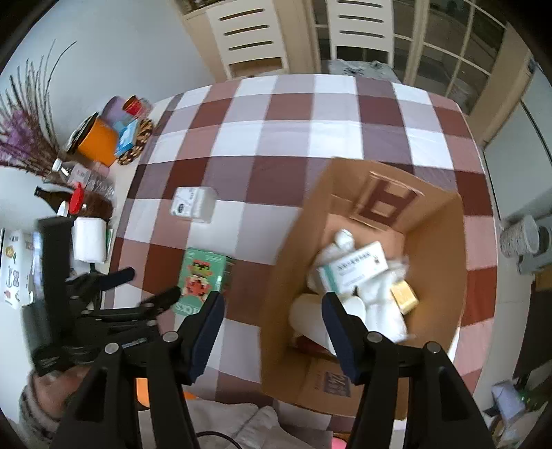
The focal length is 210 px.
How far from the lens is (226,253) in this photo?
360mm

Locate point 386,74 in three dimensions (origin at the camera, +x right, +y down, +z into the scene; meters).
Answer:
(0.569, -0.823, 0.723)

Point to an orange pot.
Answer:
(98, 142)

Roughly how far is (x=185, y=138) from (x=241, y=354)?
0.502 metres

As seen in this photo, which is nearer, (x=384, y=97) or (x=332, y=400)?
(x=332, y=400)

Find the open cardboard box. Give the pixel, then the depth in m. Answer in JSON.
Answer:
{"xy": [435, 228], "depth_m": 0.196}

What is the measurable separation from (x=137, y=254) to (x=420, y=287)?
533mm

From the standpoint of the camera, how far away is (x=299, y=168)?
1.218ft

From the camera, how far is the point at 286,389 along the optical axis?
0.172m

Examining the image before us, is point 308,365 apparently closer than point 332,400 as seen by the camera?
No

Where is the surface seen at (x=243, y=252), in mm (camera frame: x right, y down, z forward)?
(-53, 27, 354)

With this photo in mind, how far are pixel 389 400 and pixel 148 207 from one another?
20.76 inches

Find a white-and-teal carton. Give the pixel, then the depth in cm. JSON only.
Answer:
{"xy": [352, 271], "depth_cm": 22.7}

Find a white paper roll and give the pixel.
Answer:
(90, 240)

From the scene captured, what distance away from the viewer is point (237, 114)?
1.451 ft

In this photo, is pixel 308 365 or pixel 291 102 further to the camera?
pixel 291 102

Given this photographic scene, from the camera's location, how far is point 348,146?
1.171 feet

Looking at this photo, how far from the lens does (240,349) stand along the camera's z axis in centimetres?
31.4

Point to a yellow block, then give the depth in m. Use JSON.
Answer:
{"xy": [404, 299], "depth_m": 0.205}

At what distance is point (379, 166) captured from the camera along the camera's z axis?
0.178 m

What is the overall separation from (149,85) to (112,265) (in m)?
0.768

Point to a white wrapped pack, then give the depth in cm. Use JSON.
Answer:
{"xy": [193, 204], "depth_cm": 35.6}

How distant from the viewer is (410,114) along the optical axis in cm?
33.9
